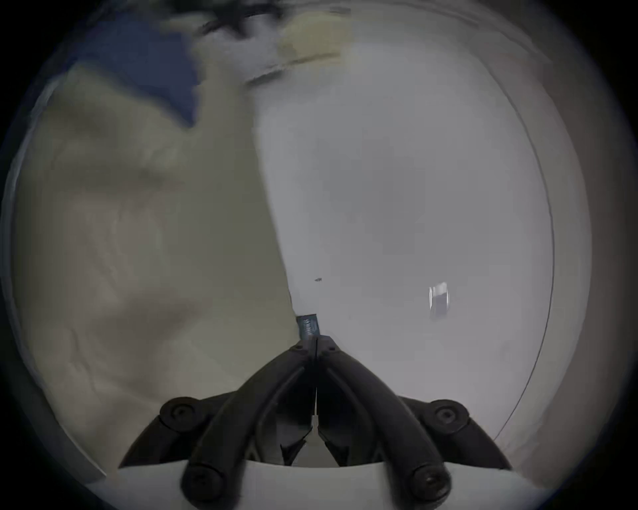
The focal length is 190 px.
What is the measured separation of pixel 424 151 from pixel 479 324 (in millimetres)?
1352

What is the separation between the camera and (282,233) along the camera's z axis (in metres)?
1.182

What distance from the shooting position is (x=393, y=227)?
3.631 ft

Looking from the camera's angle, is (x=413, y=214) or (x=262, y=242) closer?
(x=262, y=242)

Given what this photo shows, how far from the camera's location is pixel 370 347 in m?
1.163

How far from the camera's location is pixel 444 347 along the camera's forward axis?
3.600 ft

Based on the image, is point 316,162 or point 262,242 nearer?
point 262,242

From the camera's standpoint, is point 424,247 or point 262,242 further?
point 424,247

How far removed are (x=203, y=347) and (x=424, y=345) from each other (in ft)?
4.413

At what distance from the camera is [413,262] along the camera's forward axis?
110.3 centimetres

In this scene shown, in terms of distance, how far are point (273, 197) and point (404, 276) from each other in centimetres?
94.9

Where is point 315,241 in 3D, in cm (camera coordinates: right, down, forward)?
(-2.4, -8.9, 116.5)

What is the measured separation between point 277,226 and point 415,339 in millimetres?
1194

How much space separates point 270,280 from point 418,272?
0.896 metres

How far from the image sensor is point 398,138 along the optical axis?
1.061 meters

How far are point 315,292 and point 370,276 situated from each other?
1.174 feet

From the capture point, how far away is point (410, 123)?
1038mm

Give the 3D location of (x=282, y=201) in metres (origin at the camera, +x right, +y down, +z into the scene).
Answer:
(-0.235, -0.352, 1.171)

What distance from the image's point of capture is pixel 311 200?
1152 mm

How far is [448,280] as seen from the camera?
107.8 centimetres

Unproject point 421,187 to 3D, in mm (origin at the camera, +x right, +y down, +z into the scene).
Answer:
(667, -447, 1068)
